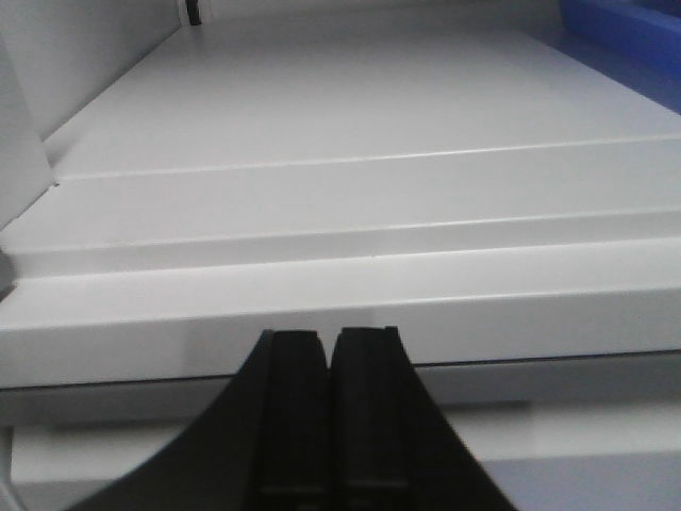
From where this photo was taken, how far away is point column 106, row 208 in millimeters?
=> About 198 millimeters.
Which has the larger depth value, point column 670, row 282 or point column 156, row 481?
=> Point column 670, row 282.
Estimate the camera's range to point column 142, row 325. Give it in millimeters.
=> About 157 millimeters.
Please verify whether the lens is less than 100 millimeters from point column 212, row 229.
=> No.
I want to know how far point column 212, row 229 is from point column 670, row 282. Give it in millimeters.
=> About 141 millimeters.
